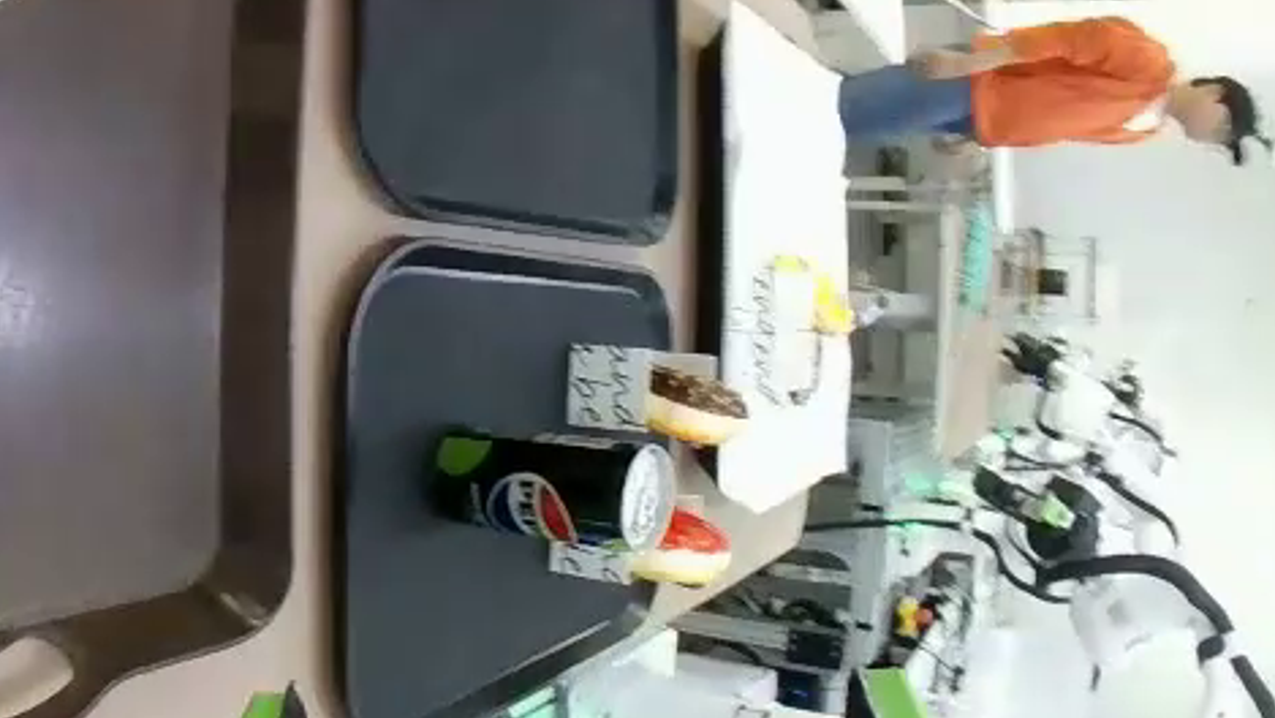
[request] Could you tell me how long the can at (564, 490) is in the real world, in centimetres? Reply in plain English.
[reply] Lengthwise, the can at (564, 490) comes in at around 11.9 centimetres.
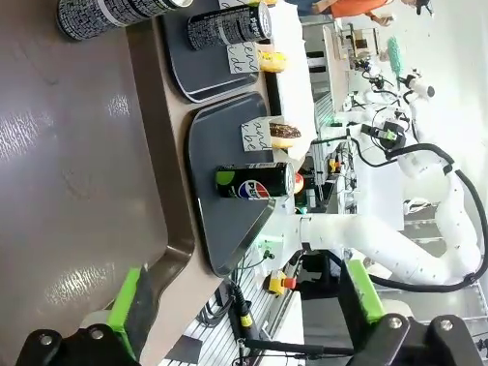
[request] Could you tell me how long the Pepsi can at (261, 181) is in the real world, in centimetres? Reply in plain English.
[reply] Lengthwise, the Pepsi can at (261, 181) comes in at around 11.7 centimetres.
